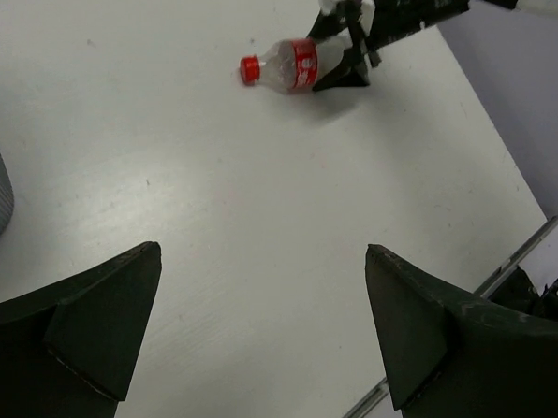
> How far is the spot at pixel (363,348) away from the spot at pixel (428,245)?
[A] 4.6 in
[B] 2.8 in
[C] 1.8 in
[D] 7.4 in
D
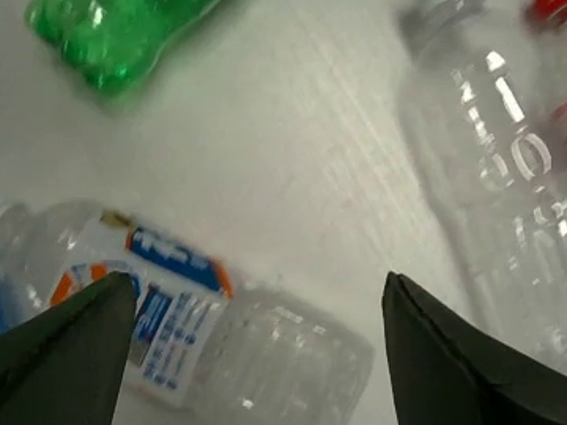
> How far is the spot at pixel (493,140) away from the spot at pixel (370,408)?
[A] 17.3 in
[B] 8.5 in
[C] 12.2 in
[D] 6.0 in
D
